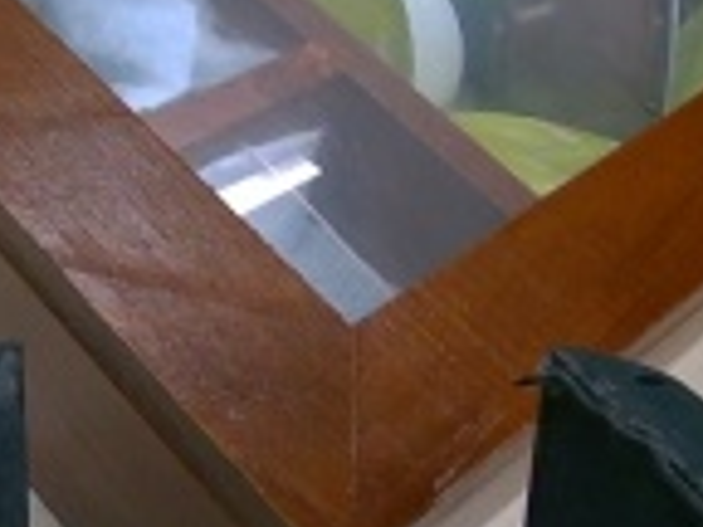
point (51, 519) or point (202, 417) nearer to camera point (202, 417)
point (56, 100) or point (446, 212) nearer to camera point (56, 100)
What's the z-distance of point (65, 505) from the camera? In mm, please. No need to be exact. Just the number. 154
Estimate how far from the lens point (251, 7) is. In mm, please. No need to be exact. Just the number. 171
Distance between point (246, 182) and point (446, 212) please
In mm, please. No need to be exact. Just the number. 29
